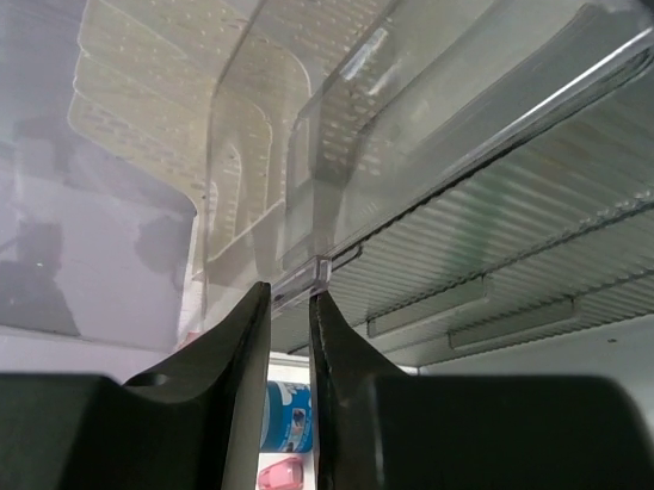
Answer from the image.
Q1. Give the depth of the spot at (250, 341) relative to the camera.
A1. 9.7 cm

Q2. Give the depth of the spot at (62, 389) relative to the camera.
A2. 3.3 cm

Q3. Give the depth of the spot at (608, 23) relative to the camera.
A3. 8.4 cm

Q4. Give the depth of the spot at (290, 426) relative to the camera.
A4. 41.9 cm

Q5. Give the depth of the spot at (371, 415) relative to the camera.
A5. 3.3 cm

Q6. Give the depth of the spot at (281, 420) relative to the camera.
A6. 41.5 cm

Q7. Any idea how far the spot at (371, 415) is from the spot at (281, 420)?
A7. 41.0 cm

